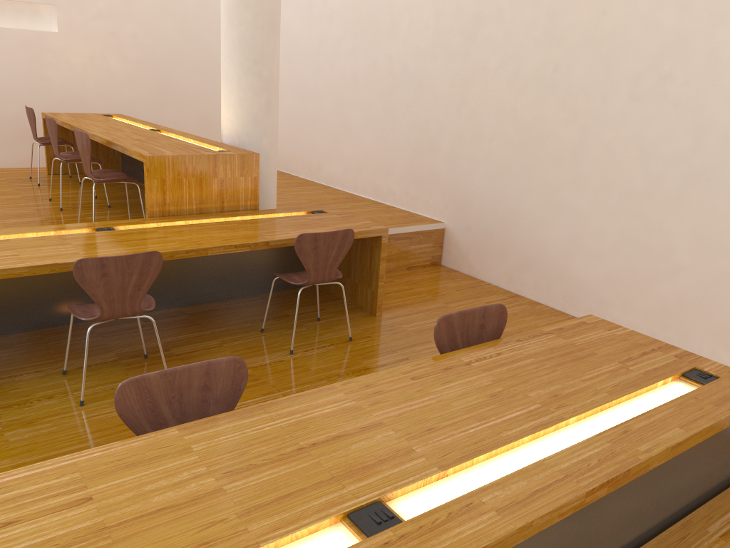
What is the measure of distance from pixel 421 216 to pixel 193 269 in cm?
224

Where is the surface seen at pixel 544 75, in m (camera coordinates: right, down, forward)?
(1.26, -1.39, 4.44)

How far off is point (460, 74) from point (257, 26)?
1.66 meters

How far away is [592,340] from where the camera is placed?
2.44 metres

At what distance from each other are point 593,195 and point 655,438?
9.04ft

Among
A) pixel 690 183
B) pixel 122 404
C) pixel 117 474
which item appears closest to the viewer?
pixel 117 474

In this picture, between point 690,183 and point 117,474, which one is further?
point 690,183

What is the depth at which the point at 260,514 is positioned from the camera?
136 cm

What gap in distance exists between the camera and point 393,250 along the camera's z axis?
516 centimetres

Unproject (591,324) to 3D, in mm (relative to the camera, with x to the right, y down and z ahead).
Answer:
(934, 207, 2609)

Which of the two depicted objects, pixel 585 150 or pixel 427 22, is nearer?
pixel 585 150

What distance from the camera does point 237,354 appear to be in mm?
3514

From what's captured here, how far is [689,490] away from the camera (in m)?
1.94

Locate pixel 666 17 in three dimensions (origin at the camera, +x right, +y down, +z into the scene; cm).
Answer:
(177, -150, 371)

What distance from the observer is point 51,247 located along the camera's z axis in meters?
3.16

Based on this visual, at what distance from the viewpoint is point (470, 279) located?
16.9 feet

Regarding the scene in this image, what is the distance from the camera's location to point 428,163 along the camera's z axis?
5.52 m

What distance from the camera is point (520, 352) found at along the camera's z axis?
89.8 inches

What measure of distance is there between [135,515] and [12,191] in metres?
5.04

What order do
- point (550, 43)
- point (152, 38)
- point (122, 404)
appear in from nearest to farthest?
1. point (122, 404)
2. point (550, 43)
3. point (152, 38)

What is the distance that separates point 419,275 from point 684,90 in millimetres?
2328

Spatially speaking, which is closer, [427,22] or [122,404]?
[122,404]

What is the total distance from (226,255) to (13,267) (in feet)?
5.10
